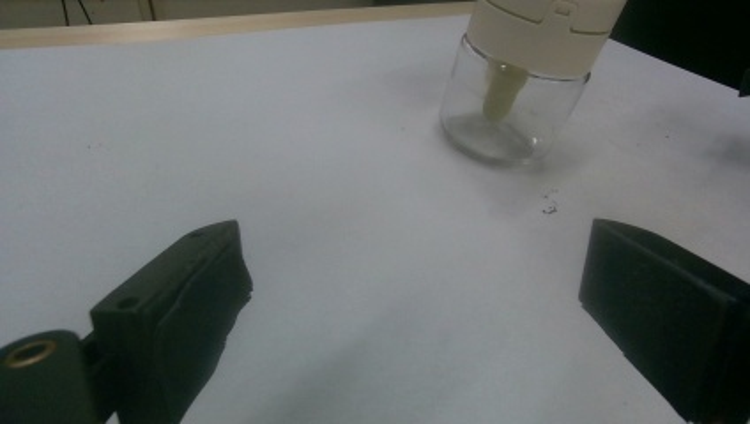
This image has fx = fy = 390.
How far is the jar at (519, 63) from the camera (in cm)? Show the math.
Real size ≈ 8.3 cm
Edges: (462, 37), (582, 93)
Size in pixels = √((582 - 462)² + (93 - 37)²) = 132 px
Depth = focal length · real size / size in pixels = 390 · 8.3 / 132 = 24.5 cm
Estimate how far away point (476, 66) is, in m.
0.236
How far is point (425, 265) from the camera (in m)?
0.198
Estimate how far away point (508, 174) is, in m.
0.269
